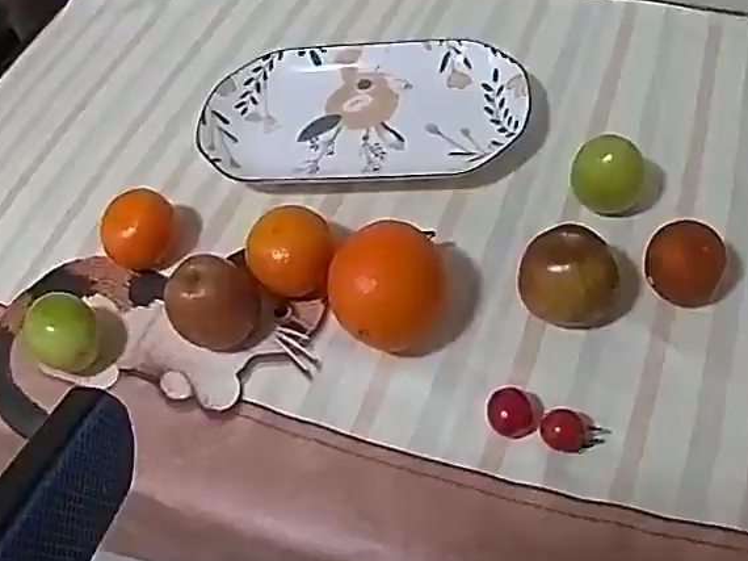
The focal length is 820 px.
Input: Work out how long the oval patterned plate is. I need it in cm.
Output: Approx. 28.1 cm
